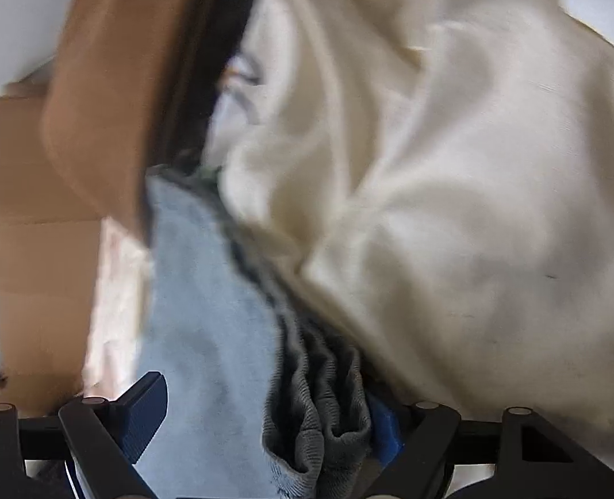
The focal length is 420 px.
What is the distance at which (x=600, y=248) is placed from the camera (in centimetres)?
8.0

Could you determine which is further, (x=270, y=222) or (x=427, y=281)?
(x=270, y=222)

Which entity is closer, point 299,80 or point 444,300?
point 444,300

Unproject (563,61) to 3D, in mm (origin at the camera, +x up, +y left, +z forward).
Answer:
(44, -60, 77)

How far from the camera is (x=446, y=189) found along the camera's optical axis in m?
0.12

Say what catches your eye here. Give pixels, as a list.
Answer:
- grey ribbed cuff (311, 408)

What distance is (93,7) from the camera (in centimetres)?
28.5

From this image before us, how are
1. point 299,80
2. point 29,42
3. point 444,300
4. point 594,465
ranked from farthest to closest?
point 29,42
point 299,80
point 444,300
point 594,465

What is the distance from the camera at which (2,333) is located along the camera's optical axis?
0.75m

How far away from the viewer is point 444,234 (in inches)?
4.68

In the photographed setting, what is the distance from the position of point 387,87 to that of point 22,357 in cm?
102.9

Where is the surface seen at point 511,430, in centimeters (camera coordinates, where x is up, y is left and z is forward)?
(-3.9, -4.7, 8.0)

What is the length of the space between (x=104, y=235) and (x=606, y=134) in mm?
678

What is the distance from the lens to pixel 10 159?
51.6 centimetres

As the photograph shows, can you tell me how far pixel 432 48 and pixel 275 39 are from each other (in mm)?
90

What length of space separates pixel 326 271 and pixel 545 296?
0.08 meters

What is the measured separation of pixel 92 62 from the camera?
0.882ft

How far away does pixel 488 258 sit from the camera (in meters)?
0.11
